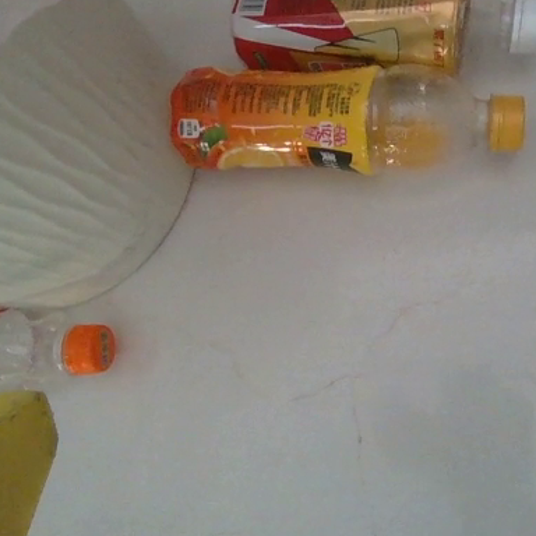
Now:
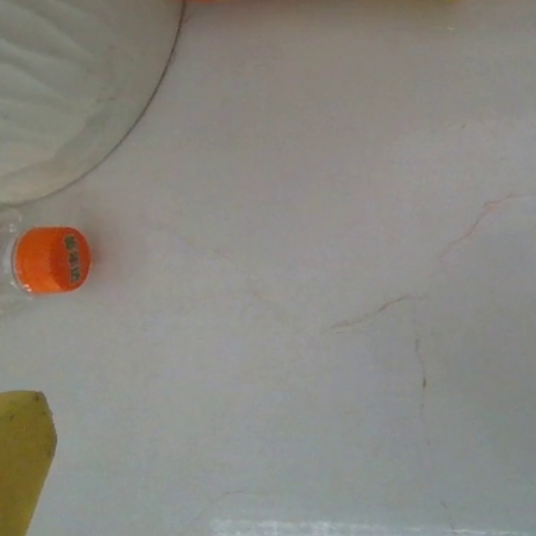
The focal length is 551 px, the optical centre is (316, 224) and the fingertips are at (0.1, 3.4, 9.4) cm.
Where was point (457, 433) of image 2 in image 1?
[383, 478]
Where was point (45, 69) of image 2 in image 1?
[106, 214]
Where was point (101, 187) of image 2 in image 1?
[126, 296]
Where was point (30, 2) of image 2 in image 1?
[105, 175]
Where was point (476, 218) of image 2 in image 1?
[394, 320]
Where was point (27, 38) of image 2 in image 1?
[99, 196]
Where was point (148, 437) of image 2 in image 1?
[151, 488]
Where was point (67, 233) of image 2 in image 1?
[102, 329]
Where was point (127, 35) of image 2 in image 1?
[158, 193]
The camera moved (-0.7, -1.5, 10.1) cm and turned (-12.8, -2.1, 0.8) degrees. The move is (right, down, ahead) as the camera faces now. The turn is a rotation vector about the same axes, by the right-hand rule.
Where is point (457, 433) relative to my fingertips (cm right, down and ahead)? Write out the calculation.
Same point in image 1: (383, 478)
Lens distortion: small
Corrected for the turn = (383, 478) rotated by (12.8, 2.1, -0.8) degrees = (401, 340)
Disparity in y = 340 - 433 = -93 px
Pixels from centre = 340 - 224 = 116 px
Depth = (focal length · move down - pixels from centre · move ahead) / disparity = (551 · (-1.5) - 116 · 10.1) / (-93) = (-826.5 - 1171.6) / (-93) = -1998.1 / (-93) = 21.5 cm
Right of the camera = (x - centre x) · depth / focal length = (457 - 316) · 21.5 / 551 = 5.5 cm
Down from the camera = (y - centre y) · depth / focal length = (433 - 224) · 21.5 / 551 = 8.2 cm
From the fingertips = (right, down, depth) - fingertips = (5.5, 8.2, 21.5) - (0.1, 3.4, 9.4) = (5.4, 4.8, 12.1) cm
Between the fingers? no
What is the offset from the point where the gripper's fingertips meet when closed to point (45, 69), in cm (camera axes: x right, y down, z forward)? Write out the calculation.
Same point in image 1: (106, 214)
Lens distortion: small
Corrected for the turn = (106, 214) rotated by (12.8, 2.1, -0.8) degrees = (122, 92)
Disparity in x = 122 - 45 = 77 px
Pixels from centre = 122 - 316 = -194 px
Depth = (focal length · move right - pixels from centre · move ahead) / disparity = (551 · (-0.7) - (-194) · 10.1) / 77 = (-385.7 - (-1959.4)) / 77 = 1573.7 / 77 = 20.4 cm
Right of the camera ≈ -10.2 cm
Down from the camera ≈ -5.8 cm
From the fingertips = (right, down, depth) - fingertips = (-10.2, -5.8, 20.4) - (0.1, 3.4, 9.4) = (-10.3, -9.2, 11.0) cm
Between the fingers? no
